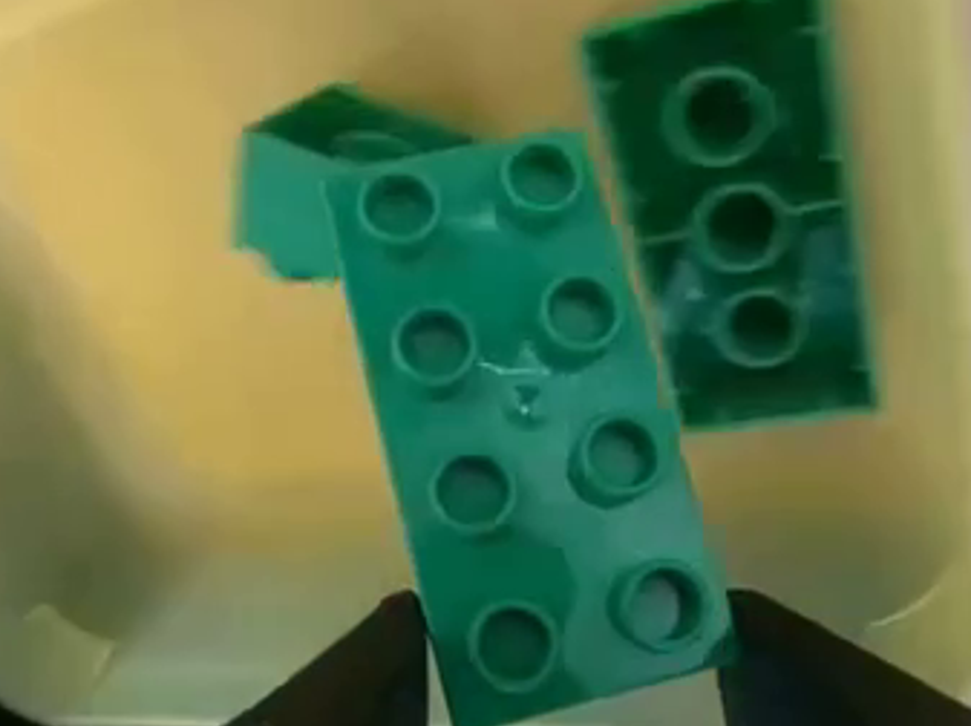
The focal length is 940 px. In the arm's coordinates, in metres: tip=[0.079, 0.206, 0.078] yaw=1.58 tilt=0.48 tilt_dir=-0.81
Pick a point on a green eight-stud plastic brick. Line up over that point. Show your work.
Green eight-stud plastic brick: pixel (517, 410)
Going straight down, the gripper lands at: (569, 631)
Error right in the picture ≈ -0.010 m
Error up in the picture ≈ 0.024 m
Picture right, in the arm's axes = (cos(yaw), sin(yaw)) = (cos(1.58), sin(1.58)) = (-0.009, 1.000)
Picture up, in the arm's axes = (-sin(yaw), cos(yaw)) = (-1.000, -0.009)
Move = error right · picture right + error up · picture up = -0.010 · (-0.009, 1.000) + 0.024 · (-1.000, -0.009) = (-0.024, -0.010) m
Goal = tip + move = (0.079, 0.206) + (-0.024, -0.010) = (0.055, 0.196) m
Distance to move = √((-0.024)² + (-0.010)²) = 0.026 m
Lined up before moving (within 0.02 m)? 0.026 ≥ 0.02, so no
